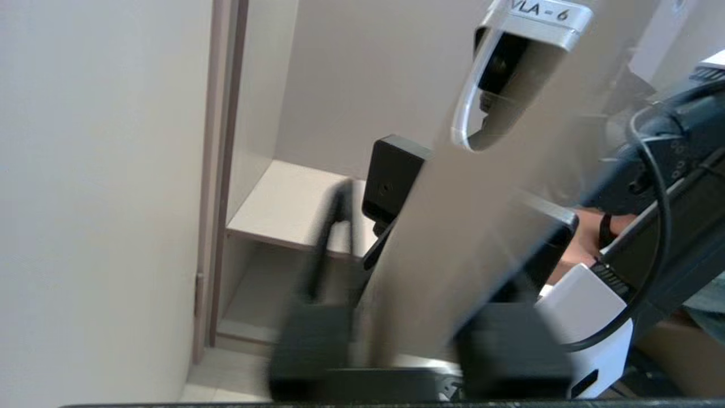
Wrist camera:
Seen from the camera, of pixel [191, 364] and pixel [280, 255] the further one is pixel [280, 255].
Between pixel [243, 341] and pixel [324, 131], the greater distance from the camera belongs to pixel [324, 131].
Pixel [640, 181] and pixel [216, 179] differ in depth, and the closer of them is pixel [640, 181].
The photo places pixel [441, 89] at a depth of 1240 millimetres.
A straight line from pixel [441, 89] to pixel [243, 341] would be 1007 millimetres long.
